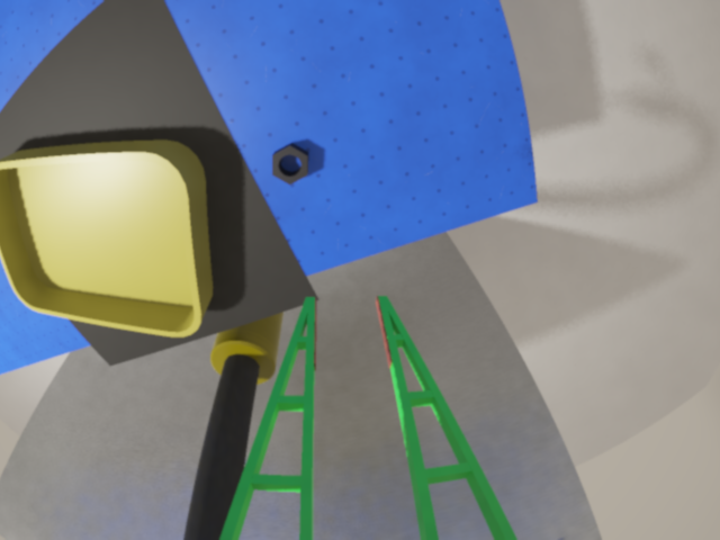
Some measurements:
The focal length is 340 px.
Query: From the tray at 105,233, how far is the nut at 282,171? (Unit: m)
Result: 0.229 m
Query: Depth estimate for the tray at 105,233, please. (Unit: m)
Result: 0.313 m
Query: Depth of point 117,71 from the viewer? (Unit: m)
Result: 0.227 m
